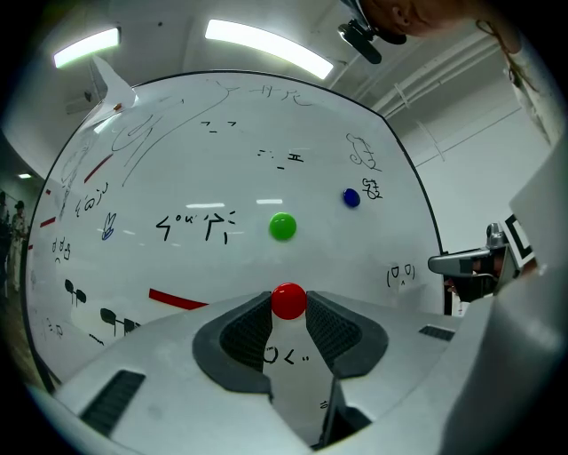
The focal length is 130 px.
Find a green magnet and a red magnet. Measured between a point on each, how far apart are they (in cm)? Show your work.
Green magnet: pixel (282, 223), depth ≈ 14.3 cm
Red magnet: pixel (288, 300), depth ≈ 10.9 cm
Gap in the image plane ≈ 6.9 cm
Depth gap = 14.3 - 10.9 = 3.4 cm
Straight-line distance = sqrt(gap in the image plane^2 + depth gap^2) = sqrt(6.9^2 + 3.4^2) = 7.7 cm
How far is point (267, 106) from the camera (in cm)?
21.7
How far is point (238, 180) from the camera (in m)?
0.154
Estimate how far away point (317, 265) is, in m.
0.148
